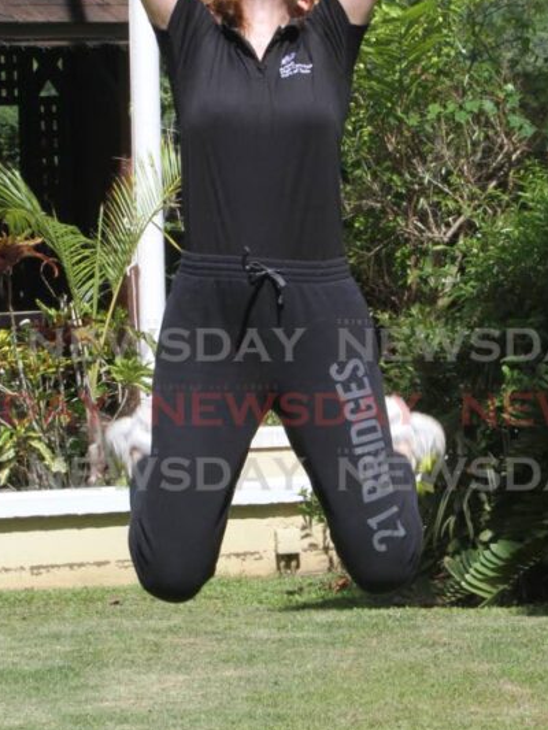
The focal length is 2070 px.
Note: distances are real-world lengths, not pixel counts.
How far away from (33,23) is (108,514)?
10.1 feet

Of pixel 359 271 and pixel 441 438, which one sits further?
pixel 359 271

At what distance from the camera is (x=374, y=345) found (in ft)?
17.7

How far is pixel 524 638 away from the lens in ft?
30.5

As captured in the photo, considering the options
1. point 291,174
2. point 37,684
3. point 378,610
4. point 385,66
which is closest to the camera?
point 291,174

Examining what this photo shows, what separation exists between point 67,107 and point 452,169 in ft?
11.9

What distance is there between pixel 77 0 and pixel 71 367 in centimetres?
245

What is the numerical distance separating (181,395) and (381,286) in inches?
341

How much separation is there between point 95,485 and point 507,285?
2856 millimetres

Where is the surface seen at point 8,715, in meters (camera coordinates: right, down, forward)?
(-1.03, 1.36, 8.09)

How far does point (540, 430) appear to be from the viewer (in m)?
9.97

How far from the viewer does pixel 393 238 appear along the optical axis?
13728 mm

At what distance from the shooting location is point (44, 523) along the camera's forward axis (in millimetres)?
11467

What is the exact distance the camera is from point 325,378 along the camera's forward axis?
5111 mm

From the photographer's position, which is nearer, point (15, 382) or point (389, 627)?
point (389, 627)

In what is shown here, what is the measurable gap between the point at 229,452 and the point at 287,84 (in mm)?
922

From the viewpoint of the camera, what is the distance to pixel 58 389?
12.2 metres

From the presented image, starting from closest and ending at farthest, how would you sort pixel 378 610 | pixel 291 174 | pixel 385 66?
pixel 291 174 → pixel 378 610 → pixel 385 66

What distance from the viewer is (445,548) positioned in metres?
10.7

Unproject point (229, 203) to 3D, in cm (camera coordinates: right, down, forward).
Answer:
(-11, -40, 509)

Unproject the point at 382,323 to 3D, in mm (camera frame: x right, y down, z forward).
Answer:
(628, -237, 11948)

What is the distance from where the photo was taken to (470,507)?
1040cm

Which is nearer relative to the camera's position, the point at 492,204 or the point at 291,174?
the point at 291,174
